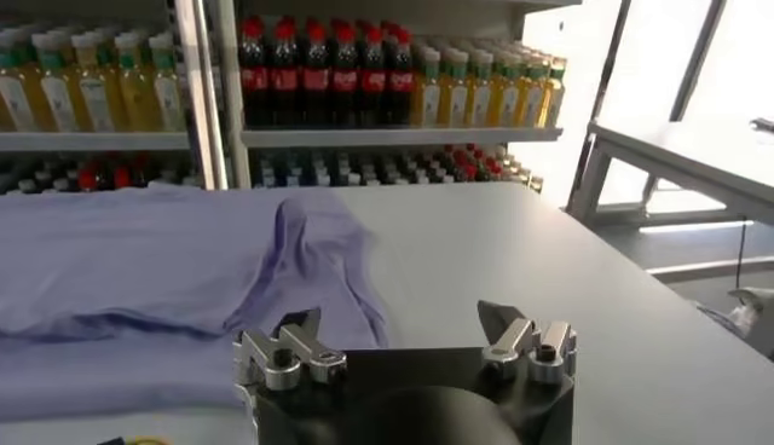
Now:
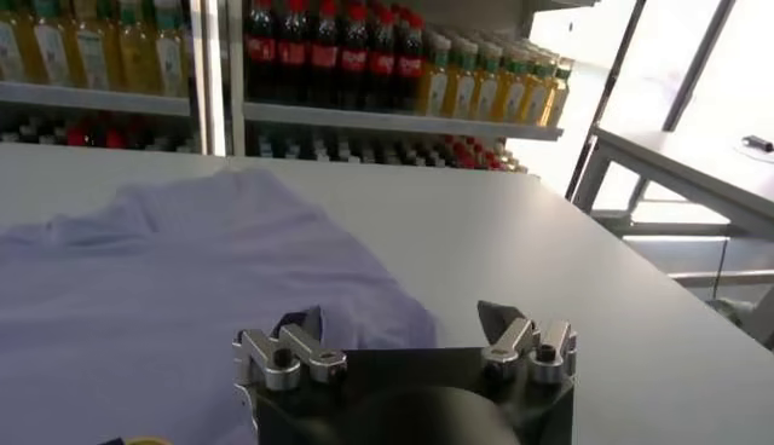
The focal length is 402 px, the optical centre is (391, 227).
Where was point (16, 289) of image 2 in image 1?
[11, 343]
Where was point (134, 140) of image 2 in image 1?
[141, 176]
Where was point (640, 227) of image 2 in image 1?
[657, 218]
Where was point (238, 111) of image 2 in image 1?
[239, 140]
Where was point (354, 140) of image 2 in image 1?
[354, 156]
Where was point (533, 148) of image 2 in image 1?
[535, 149]
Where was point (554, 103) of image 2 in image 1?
[551, 103]
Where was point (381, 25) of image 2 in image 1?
[370, 44]
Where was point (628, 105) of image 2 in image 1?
[625, 98]
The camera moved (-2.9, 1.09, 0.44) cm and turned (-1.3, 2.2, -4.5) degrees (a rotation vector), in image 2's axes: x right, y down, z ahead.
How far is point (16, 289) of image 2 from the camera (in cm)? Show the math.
Same point in image 1: (11, 343)
Lens distortion: small
With the camera's turn undone = (11, 343) rotated by (1.3, -2.2, 4.5) degrees = (-25, 306)
Shift in x = -25 − 16 = -41 px
Pixels from centre = -25 − 391 = -416 px
Depth = (focal length × move right − pixels from centre × move ahead) ÷ shift = (402 × (-2.9) − (-416) × 0.44) ÷ (-41) = (-1165.8 − (-183.04)) ÷ (-41) = -982.76 ÷ (-41) = 24.0 cm
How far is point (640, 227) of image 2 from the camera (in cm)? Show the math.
Same point in image 1: (657, 218)
Lens distortion: small
With the camera's turn undone = (657, 218) rotated by (1.3, -2.2, 4.5) degrees = (636, 229)
Shift in x = 636 − 640 = -4 px, too small to triangulate
Depth ≈ 236.2 cm
